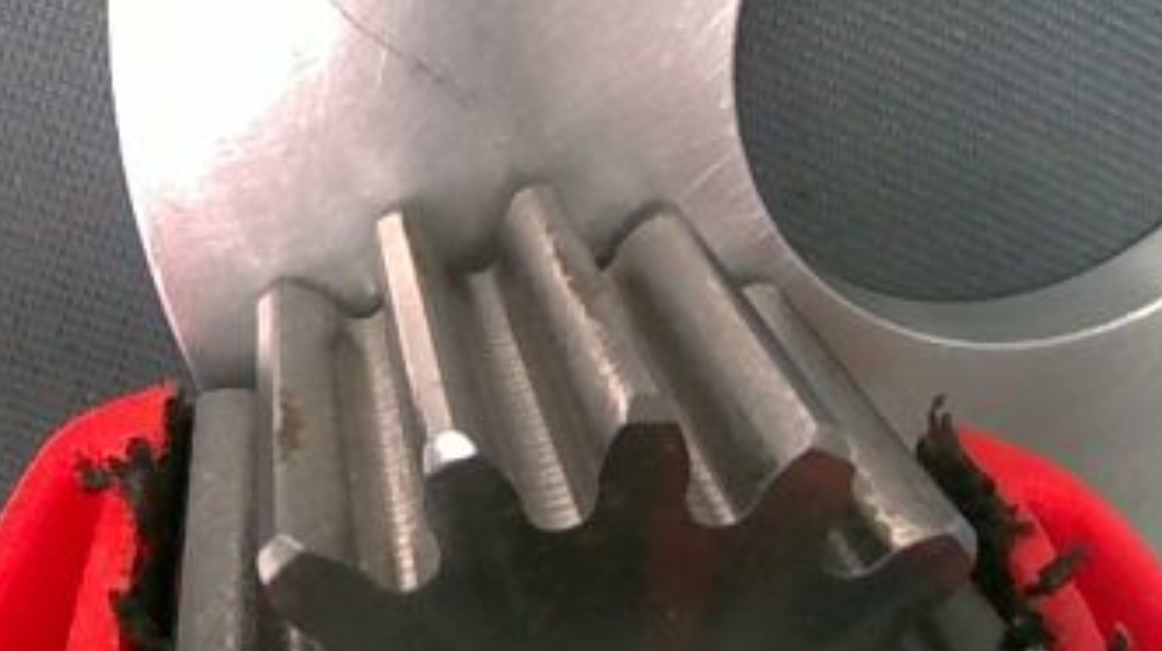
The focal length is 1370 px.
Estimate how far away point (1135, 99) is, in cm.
11.3
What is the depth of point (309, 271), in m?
0.100
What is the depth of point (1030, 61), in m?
0.110
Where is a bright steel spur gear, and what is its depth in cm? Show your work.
Pixel: (589, 631)
Opposite edges: (183, 568), (971, 568)
Size in the image = 971 - 183 = 788 px
Physical size: about 4.3 cm
Distance = focal length * physical size / size in the image = 1370 * 4.3 / 788 = 7.5 cm
